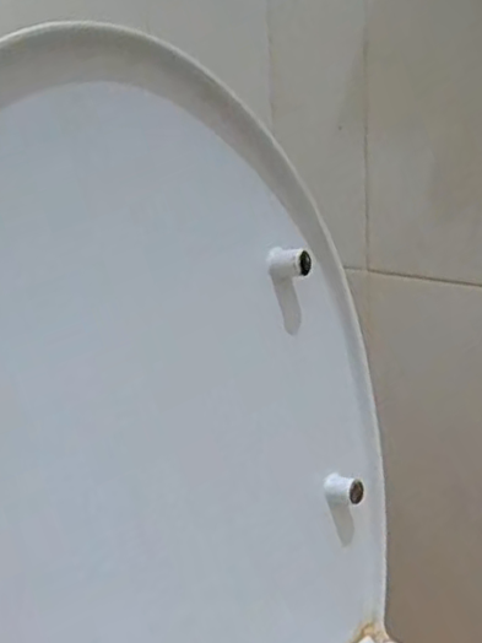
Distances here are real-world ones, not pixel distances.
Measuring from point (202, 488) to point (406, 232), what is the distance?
415 mm

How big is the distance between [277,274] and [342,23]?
394 millimetres

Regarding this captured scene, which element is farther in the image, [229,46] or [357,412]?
[229,46]

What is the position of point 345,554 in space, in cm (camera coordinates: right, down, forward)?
(6.9, 15.1, 49.8)

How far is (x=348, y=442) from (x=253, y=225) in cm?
16.2

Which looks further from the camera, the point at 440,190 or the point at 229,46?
the point at 229,46

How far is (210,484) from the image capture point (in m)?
0.432

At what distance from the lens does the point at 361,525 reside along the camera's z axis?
1.651ft

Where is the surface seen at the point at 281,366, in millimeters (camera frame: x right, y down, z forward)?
(25, 27, 459)

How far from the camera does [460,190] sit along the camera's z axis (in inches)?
27.32

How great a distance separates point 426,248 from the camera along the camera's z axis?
0.744 m

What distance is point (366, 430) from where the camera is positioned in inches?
19.71

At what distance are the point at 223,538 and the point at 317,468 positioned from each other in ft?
0.259

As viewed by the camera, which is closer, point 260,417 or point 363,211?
point 260,417

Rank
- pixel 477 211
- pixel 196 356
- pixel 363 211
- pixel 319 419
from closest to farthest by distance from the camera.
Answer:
pixel 196 356
pixel 319 419
pixel 477 211
pixel 363 211

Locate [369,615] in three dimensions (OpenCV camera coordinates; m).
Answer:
(0.086, 0.194, 0.507)

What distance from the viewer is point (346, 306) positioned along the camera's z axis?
476 millimetres

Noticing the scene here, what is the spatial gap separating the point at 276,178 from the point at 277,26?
0.398 meters

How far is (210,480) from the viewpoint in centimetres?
43.2

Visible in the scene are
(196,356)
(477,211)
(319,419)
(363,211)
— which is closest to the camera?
(196,356)

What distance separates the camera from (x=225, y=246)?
0.421 meters

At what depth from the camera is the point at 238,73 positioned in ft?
2.601

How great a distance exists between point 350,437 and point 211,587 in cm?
12.9
